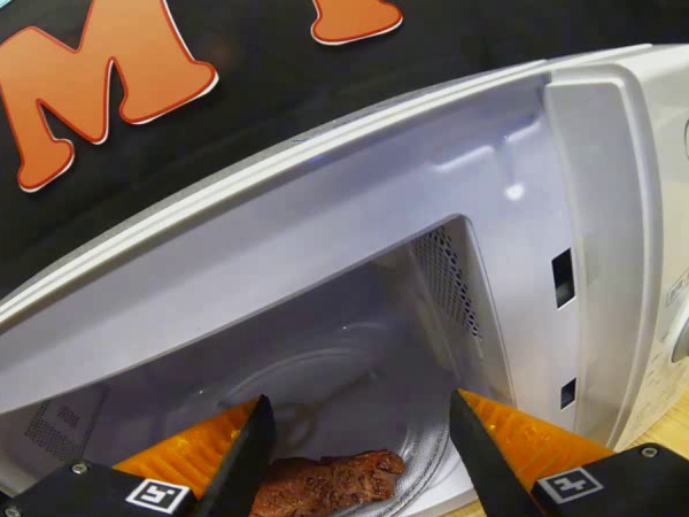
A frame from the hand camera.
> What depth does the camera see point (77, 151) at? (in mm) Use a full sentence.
The z-distance from the camera to point (77, 151) is 408 millimetres.
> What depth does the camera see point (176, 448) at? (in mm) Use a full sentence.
The z-distance from the camera to point (176, 448) is 102 millimetres.
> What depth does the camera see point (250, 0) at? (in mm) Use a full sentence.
The z-distance from the camera to point (250, 0) is 405 millimetres.
